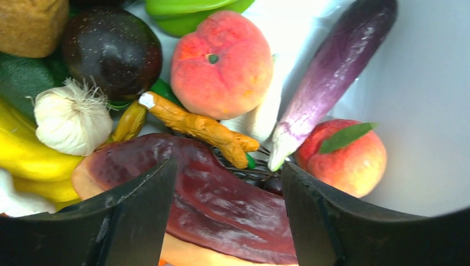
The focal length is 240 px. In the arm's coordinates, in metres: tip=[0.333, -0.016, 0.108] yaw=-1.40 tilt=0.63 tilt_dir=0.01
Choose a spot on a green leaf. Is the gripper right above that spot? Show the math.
Green leaf: pixel (348, 134)
Spot straight below the gripper: (224, 154)
Offset right in the picture: about 0.099 m
Offset up in the picture: about 0.008 m
Picture right, in the arm's axes = (cos(yaw), sin(yaw)) = (cos(-1.40), sin(-1.40)) = (0.170, -0.985)
Picture up, in the arm's axes = (-sin(yaw), cos(yaw)) = (0.985, 0.170)
Move = offset right * picture right + offset up * picture up = 0.099 * (0.170, -0.985) + 0.008 * (0.985, 0.170) = (0.025, -0.096) m
Target = tip + move = (0.333, -0.016) + (0.025, -0.096) = (0.358, -0.112) m
Length of the move = sqrt(0.025^2 + (-0.096)^2) = 0.099 m
Lined up (within 0.02 m)? 0.099 >= 0.02, so no
